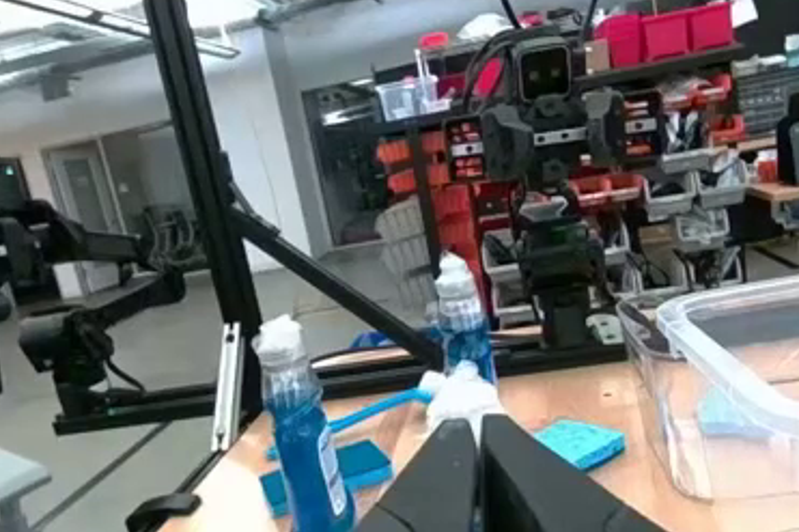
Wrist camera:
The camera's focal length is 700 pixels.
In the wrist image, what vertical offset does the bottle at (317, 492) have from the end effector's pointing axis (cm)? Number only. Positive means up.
-21.7

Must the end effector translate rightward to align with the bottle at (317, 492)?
No

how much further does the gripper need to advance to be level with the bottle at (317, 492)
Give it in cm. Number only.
30.8

